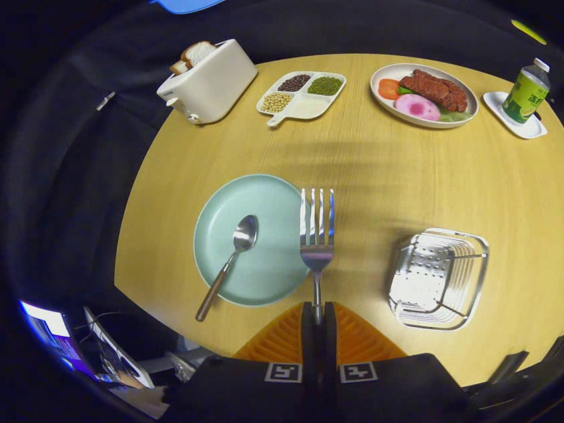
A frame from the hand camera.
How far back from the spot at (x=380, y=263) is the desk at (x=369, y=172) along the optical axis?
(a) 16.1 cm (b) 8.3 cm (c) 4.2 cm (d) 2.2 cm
(c) 4.2 cm
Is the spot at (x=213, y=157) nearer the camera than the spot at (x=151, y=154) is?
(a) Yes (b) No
(a) Yes
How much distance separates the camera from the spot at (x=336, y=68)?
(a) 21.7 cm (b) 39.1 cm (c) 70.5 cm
(b) 39.1 cm
